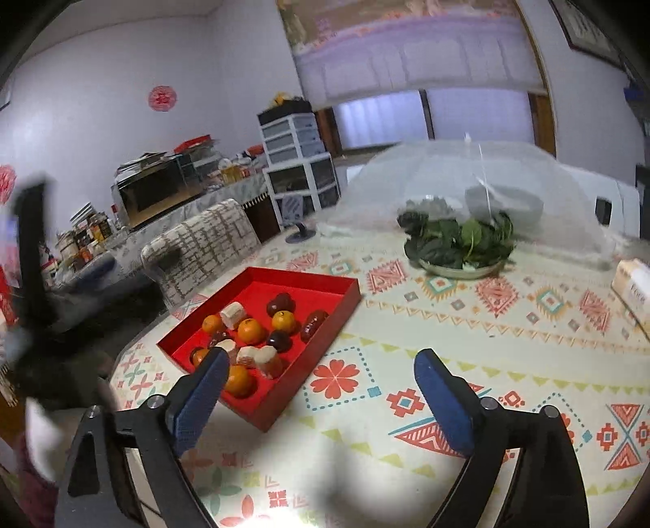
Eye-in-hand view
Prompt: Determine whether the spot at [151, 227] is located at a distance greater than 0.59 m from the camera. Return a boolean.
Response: True

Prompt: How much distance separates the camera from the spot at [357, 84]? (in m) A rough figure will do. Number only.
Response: 1.16

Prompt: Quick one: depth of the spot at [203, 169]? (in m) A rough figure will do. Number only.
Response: 1.48

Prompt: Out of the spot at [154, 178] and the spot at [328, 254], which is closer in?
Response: spot at [328, 254]

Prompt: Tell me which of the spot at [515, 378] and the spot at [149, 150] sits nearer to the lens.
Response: spot at [515, 378]

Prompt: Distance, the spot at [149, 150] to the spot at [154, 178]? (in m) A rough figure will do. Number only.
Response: 0.59

